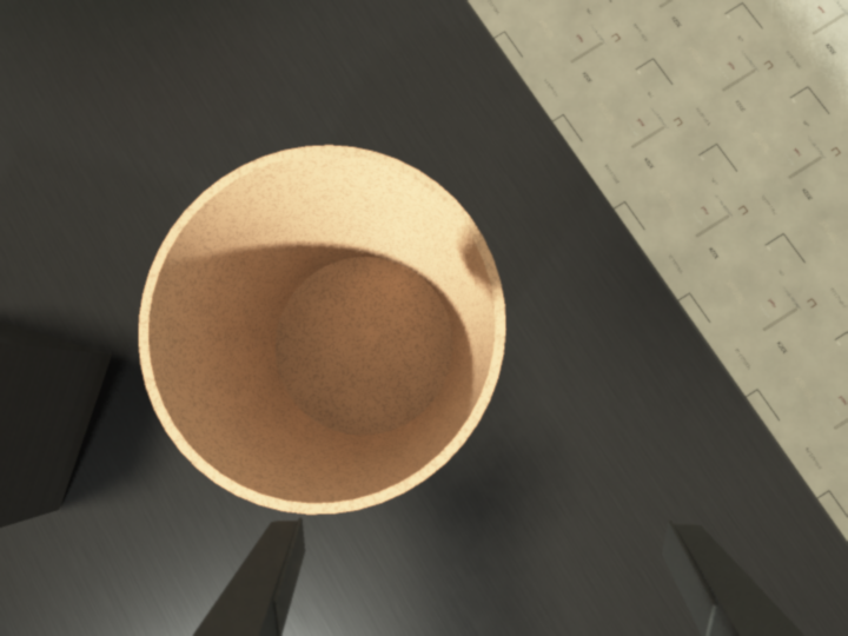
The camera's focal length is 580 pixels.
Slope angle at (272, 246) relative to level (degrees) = 81
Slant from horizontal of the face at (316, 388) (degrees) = 0
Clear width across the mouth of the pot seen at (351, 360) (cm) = 10.1
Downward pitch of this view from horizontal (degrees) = 82
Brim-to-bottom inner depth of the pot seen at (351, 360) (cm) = 8.2
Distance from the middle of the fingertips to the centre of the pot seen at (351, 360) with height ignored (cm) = 6.5
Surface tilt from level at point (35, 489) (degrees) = 90
